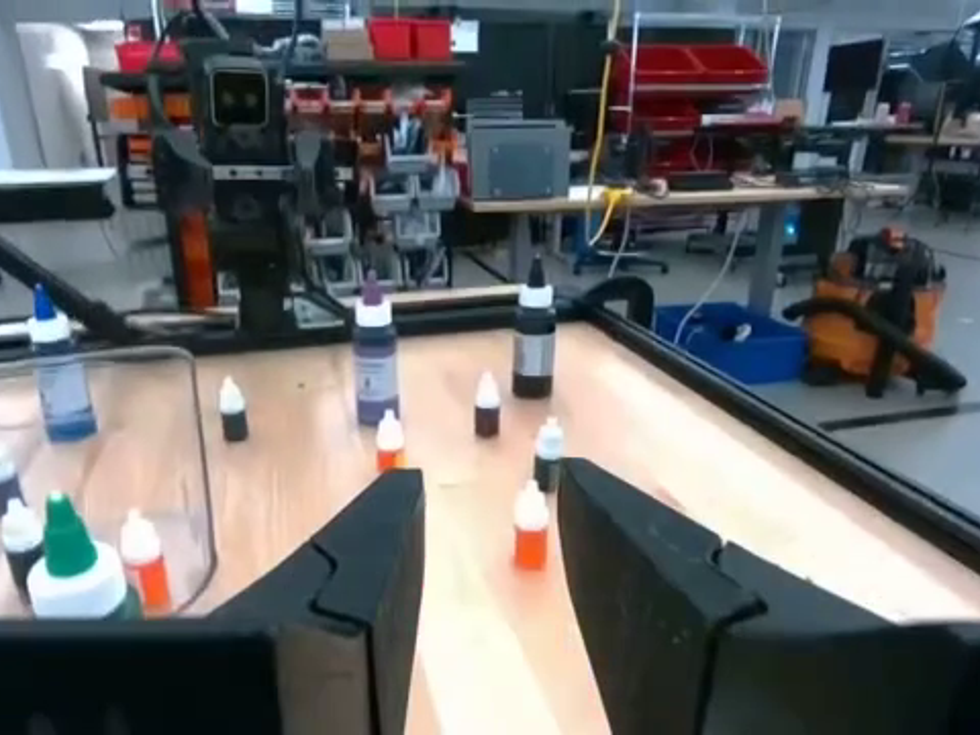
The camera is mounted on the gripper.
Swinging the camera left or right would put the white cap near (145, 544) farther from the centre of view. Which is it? Right
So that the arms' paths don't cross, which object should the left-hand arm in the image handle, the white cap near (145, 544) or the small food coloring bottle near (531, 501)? The white cap
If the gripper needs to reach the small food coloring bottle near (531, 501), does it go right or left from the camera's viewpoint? Right
